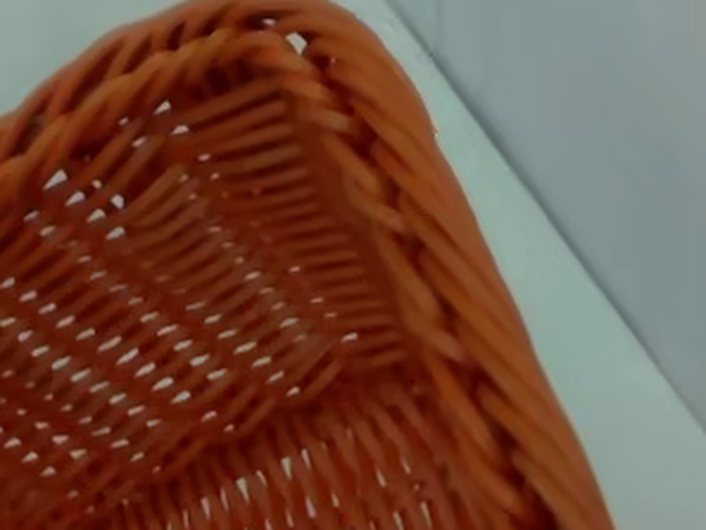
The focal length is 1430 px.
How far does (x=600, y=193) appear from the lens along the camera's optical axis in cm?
55.1

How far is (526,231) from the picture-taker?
0.598 metres

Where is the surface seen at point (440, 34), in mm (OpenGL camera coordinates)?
(43, 112, -709)

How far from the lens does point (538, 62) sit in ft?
1.923

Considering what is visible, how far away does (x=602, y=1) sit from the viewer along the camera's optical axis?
1.672 feet

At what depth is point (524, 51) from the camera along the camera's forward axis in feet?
1.964

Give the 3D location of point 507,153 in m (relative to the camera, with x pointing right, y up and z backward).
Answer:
(0.069, 0.050, -0.647)

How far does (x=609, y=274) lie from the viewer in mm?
556

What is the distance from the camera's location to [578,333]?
54.5cm

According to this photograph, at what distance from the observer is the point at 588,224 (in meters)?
0.568

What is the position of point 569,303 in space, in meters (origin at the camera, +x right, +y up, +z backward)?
(0.083, -0.015, -0.560)

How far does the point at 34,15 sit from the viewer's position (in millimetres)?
791
